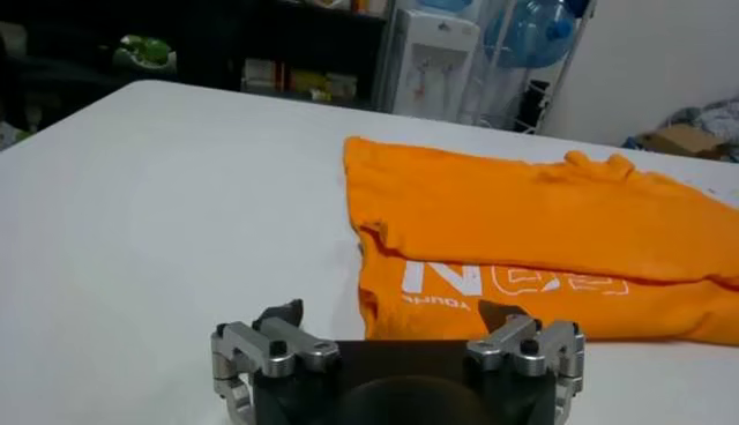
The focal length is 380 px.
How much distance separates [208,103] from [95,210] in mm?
268

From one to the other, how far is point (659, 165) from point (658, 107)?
2036 mm

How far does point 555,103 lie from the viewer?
2130mm

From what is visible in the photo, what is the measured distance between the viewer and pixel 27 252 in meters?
0.246

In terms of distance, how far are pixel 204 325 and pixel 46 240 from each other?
13.8 cm

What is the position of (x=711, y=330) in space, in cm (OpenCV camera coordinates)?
(25.2, 8.6, 27.8)

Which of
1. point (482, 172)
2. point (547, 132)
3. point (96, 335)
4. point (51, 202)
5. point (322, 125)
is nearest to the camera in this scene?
point (96, 335)

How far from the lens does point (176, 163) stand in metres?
0.370

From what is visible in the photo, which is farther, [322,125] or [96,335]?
[322,125]

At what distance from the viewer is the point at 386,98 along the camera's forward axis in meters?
1.721

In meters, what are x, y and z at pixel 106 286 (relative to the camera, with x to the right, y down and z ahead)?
(-0.165, 0.045, 0.234)

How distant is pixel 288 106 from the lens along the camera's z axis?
1.816ft

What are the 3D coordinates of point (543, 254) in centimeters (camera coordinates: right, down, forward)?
(15.1, 3.5, 33.2)

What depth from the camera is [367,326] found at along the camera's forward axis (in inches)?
9.24

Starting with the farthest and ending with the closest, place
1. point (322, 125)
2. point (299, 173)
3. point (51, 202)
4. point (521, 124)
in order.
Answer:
point (521, 124)
point (322, 125)
point (299, 173)
point (51, 202)

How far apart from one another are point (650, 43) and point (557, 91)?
78.1 centimetres

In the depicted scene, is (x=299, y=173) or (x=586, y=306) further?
(x=299, y=173)

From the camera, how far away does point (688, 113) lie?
2157mm

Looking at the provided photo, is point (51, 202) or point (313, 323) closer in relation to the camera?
point (313, 323)

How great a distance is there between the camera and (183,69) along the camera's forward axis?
1.349 meters

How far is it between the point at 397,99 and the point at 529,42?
0.566 meters

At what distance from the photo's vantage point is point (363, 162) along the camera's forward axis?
0.424 meters

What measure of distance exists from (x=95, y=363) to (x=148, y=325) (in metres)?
0.030
